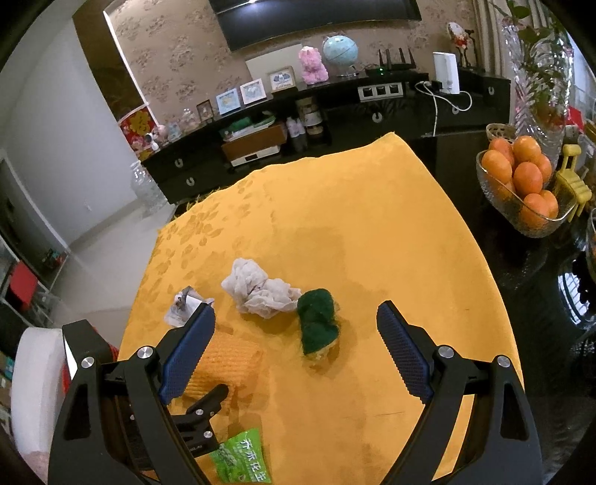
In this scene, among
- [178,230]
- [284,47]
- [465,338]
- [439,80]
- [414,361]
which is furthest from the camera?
[284,47]

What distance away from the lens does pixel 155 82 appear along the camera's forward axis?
107.9cm

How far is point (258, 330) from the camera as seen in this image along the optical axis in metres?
0.236

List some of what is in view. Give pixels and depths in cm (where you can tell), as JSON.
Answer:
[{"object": "black cabinet", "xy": [335, 112], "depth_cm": 95.4}, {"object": "green snack packet", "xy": [240, 457]}, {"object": "crystal vase", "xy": [540, 75]}, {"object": "crumpled plastic wrapper", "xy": [184, 304], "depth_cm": 24.3}, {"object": "yellow tablecloth", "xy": [373, 231], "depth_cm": 27.8}, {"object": "orange foam fruit net", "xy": [231, 360]}]

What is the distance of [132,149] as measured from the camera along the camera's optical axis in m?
1.403

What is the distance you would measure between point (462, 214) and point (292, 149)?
1.131m

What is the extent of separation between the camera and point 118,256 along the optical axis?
1346 mm

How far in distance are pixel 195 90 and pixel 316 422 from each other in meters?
1.736

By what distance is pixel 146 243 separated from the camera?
4.211 ft

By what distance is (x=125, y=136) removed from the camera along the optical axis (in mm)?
1305

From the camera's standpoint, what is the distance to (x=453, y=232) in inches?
8.98

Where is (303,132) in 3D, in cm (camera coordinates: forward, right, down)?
(128.8, 4.5, -68.9)

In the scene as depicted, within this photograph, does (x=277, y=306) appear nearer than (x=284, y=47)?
Yes

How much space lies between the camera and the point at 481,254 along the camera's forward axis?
190 mm

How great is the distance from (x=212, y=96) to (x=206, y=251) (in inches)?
55.55

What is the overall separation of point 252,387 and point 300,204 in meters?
0.270

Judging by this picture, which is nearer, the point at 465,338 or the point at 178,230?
the point at 465,338

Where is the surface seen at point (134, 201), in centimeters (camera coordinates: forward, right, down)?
(180.4, -157.6, -42.4)
